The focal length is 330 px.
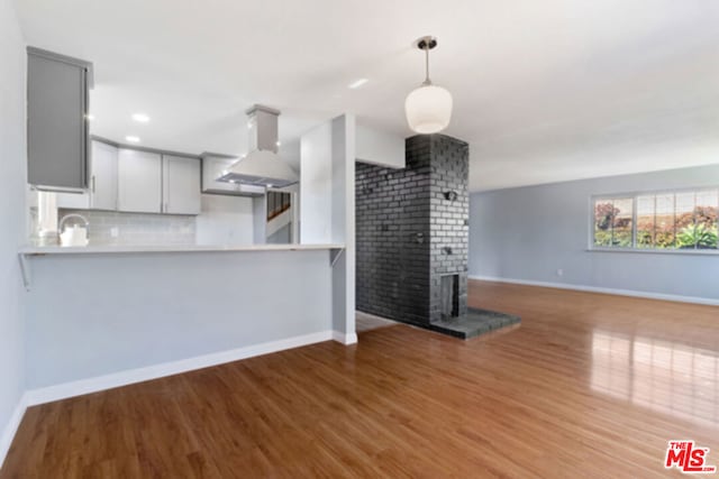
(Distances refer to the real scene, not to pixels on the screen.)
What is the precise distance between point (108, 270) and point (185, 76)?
1.59 m

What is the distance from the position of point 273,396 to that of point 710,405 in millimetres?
2954

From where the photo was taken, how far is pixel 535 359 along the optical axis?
307 centimetres

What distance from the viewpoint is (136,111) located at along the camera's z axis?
3.26 meters

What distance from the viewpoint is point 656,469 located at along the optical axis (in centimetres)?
159

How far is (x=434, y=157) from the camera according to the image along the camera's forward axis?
13.5ft

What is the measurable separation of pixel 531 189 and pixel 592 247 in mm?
1818

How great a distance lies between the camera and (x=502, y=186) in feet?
26.6

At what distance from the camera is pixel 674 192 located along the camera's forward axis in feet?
19.9

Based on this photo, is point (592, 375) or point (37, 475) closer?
point (37, 475)

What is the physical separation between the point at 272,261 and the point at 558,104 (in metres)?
3.15

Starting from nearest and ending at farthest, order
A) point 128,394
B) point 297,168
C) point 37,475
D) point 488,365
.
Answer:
point 37,475
point 128,394
point 488,365
point 297,168

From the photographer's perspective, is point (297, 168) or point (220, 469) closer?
point (220, 469)

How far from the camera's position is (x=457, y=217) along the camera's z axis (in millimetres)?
4414

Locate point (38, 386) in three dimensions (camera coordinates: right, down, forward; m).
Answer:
(-2.12, 0.97, 2.20)

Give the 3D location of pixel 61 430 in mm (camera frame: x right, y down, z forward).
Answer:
(-1707, 1093, 1905)

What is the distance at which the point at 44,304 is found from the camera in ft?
7.32

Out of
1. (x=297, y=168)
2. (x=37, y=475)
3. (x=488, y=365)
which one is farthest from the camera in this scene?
(x=297, y=168)

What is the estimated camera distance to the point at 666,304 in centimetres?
561

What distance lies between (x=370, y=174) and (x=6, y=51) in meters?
3.72

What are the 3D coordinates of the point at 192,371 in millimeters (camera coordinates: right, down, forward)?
(-1366, 1086, 2727)

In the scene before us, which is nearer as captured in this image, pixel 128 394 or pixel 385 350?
pixel 128 394

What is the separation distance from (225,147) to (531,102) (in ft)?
12.1
